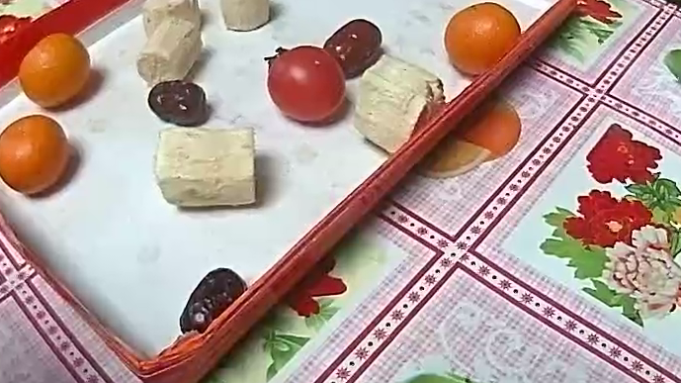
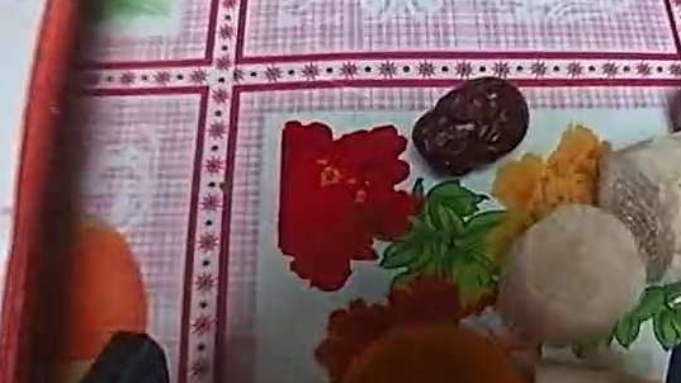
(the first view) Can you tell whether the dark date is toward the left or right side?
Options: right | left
left
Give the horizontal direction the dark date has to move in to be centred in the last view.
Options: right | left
left
